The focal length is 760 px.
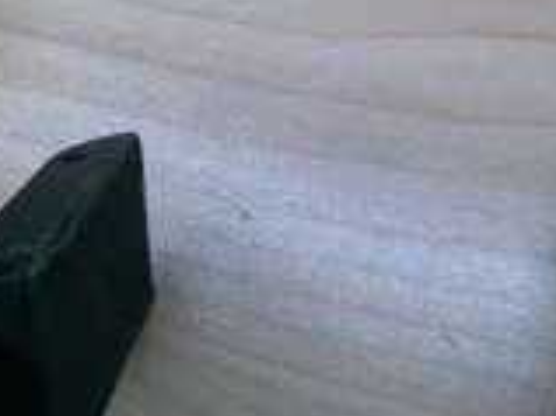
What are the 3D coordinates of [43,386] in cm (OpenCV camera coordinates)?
(-2.0, 1.5, 6.7)

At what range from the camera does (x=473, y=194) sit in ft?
0.364

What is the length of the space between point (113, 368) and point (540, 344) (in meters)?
0.056

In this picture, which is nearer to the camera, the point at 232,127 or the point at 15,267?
the point at 15,267

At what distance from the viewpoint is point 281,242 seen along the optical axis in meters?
0.109

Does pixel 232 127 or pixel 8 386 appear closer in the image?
pixel 8 386

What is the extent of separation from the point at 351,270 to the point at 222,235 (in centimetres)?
1.9

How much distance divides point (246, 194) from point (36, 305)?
5.1cm

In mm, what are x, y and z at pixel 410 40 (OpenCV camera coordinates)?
(22, -28, 123)

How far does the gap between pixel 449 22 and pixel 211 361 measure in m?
0.067

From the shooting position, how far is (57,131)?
0.390ft

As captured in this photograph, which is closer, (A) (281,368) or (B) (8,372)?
(B) (8,372)

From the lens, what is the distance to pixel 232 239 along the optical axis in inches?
4.32

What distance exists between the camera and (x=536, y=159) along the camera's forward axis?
0.113 metres

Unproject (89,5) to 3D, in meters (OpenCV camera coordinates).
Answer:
(-0.032, -0.035, 0.129)

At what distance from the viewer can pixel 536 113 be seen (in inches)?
4.58

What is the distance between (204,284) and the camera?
107 millimetres

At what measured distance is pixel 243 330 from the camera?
104mm

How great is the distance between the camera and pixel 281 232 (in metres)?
0.110

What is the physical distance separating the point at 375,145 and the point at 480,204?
1.8 cm
